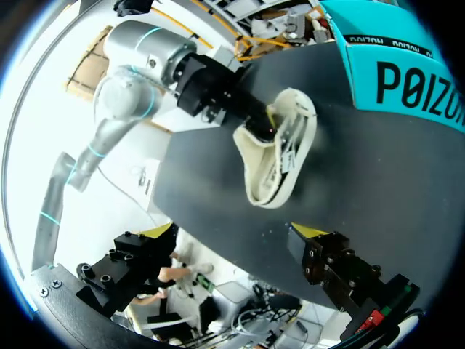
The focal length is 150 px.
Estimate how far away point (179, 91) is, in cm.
17.1
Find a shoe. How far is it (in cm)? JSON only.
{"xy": [289, 148], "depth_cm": 24.4}
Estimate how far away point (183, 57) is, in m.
0.177
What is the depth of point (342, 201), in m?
0.210
